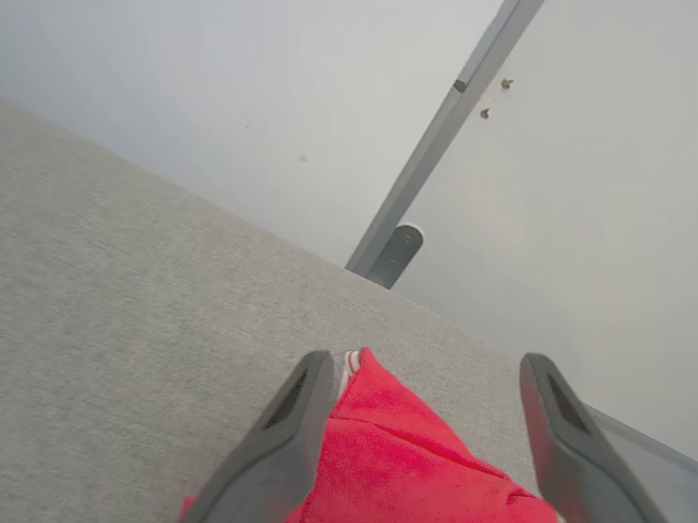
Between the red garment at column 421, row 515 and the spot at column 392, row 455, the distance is 41 mm.
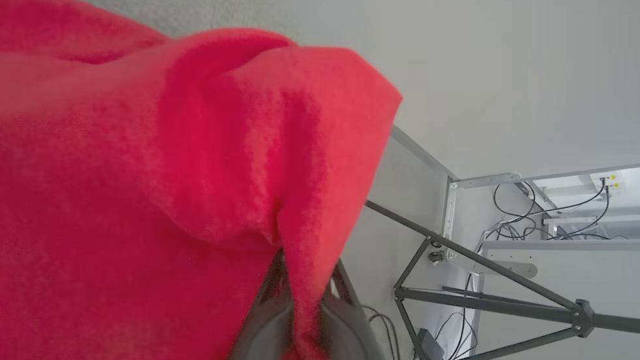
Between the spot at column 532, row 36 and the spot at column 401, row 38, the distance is 195 mm.
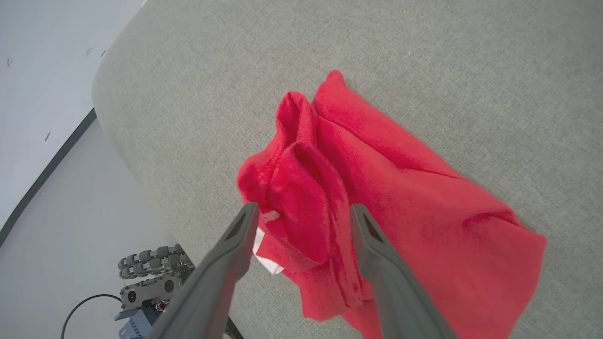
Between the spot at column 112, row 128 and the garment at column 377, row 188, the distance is 409 mm.
